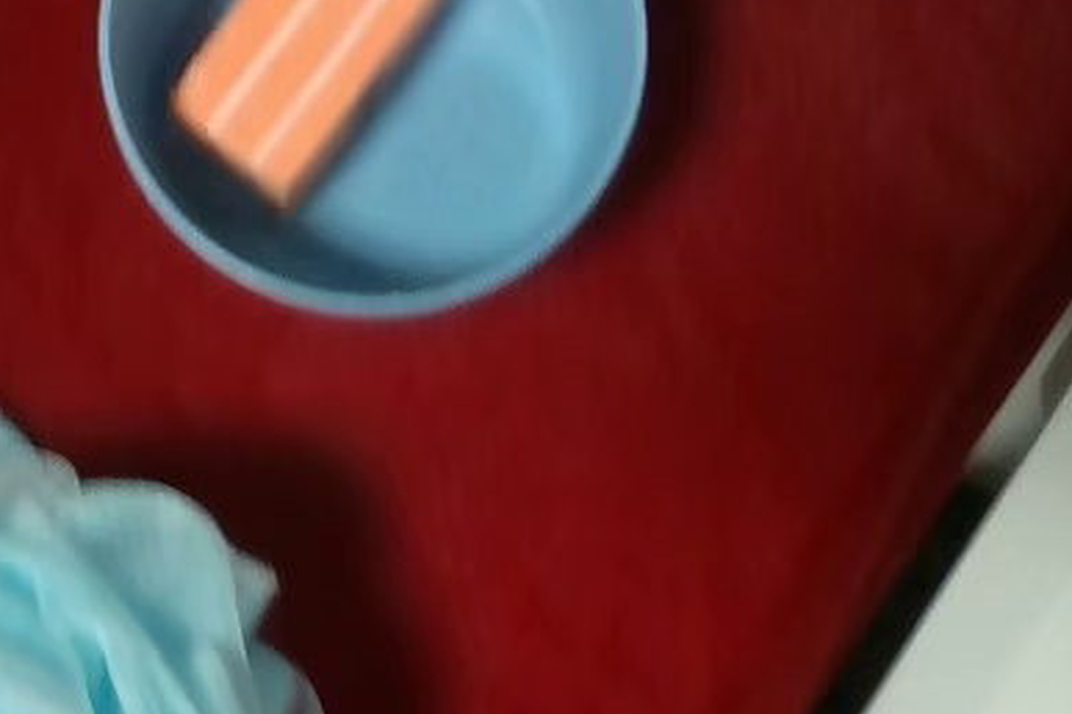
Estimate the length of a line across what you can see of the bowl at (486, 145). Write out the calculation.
Physical size ≈ 11.1 cm
Opposite edges: (103, 85), (641, 85)
Size in the image = 641 - 103 = 538 px
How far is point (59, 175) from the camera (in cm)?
40.4
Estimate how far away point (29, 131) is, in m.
0.404
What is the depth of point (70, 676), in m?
0.311
